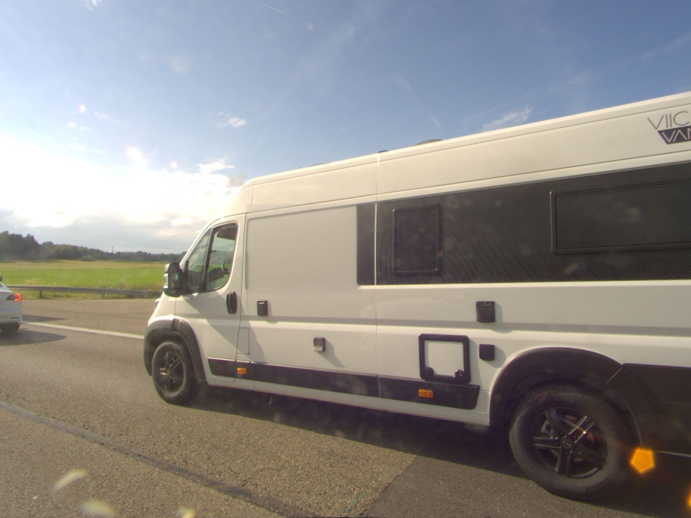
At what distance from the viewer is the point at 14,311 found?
10.1 meters

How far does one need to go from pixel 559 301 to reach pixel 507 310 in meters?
0.33

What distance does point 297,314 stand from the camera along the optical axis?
3864 mm

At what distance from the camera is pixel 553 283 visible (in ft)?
9.17

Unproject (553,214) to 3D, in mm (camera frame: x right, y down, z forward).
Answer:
(1369, -283, 2827)

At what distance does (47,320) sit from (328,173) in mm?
13067

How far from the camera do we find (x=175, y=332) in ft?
15.6

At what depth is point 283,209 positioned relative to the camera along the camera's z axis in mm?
4041

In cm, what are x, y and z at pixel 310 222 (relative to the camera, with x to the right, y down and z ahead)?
(-32, -31, 386)

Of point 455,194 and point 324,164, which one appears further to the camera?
point 324,164

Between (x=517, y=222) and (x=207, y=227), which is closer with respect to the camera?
(x=517, y=222)

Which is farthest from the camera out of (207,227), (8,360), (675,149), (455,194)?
(8,360)

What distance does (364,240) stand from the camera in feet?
11.6

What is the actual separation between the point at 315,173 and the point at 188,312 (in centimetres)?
208

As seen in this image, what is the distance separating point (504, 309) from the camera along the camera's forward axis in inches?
116

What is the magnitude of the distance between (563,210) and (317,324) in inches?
83.2

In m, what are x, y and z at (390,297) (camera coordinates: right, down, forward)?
(0.35, 0.29, 3.38)

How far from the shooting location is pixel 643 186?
259cm

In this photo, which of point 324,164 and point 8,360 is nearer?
point 324,164

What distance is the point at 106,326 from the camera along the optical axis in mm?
11565

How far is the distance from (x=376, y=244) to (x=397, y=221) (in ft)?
0.81

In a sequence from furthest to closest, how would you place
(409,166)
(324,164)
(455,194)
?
(324,164) → (409,166) → (455,194)

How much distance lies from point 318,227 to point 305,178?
0.48 m
